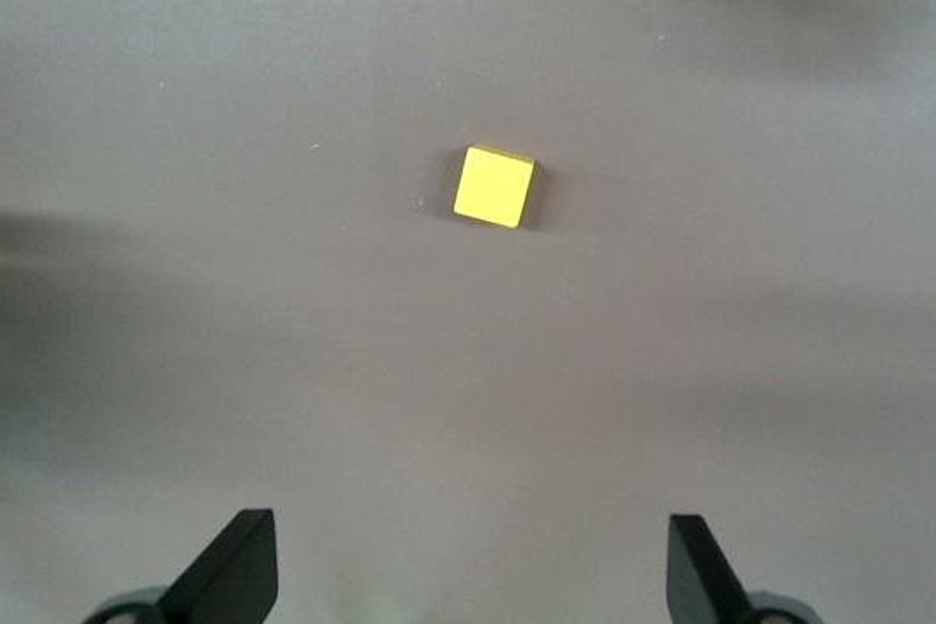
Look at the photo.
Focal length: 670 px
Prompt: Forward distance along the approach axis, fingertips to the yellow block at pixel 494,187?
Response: Around 345 mm

